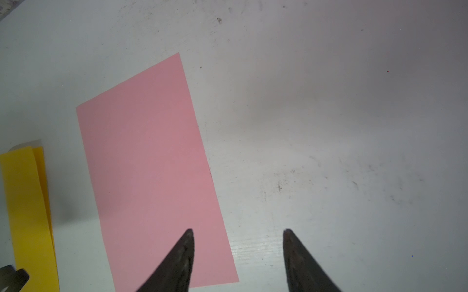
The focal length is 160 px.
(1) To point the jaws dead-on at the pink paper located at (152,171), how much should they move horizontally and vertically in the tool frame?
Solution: Move the gripper 4.9 inches left and 2.1 inches down.
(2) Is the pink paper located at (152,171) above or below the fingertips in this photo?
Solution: The pink paper located at (152,171) appears above the fingertips in the photo.
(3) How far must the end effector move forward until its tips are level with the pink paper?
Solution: 5.4 inches in the pointing direction.
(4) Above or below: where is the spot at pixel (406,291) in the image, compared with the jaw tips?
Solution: In the image, the spot at pixel (406,291) is below the jaw tips.
